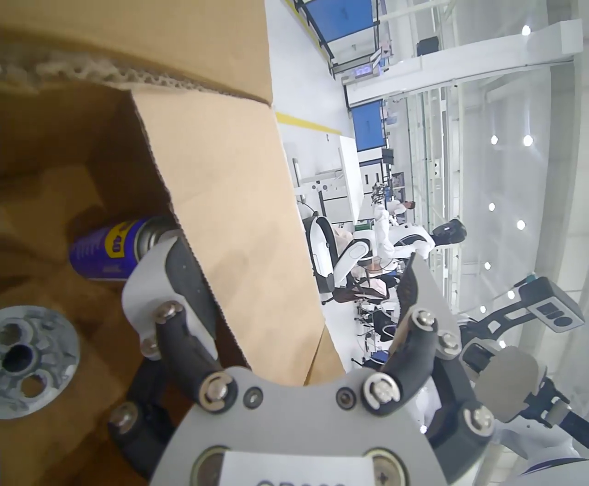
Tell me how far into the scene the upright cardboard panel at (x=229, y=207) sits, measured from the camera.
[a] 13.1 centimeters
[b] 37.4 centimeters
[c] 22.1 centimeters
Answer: [a] 13.1 centimeters
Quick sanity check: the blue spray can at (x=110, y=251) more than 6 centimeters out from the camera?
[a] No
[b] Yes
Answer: [b] Yes
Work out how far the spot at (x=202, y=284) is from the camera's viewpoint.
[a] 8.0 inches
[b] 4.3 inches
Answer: [b] 4.3 inches
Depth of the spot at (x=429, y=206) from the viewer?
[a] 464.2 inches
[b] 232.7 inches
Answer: [b] 232.7 inches
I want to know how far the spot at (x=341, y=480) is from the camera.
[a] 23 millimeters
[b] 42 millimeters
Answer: [b] 42 millimeters
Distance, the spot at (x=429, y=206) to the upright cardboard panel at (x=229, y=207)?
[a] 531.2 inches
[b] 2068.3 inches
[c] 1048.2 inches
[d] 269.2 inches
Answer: [d] 269.2 inches
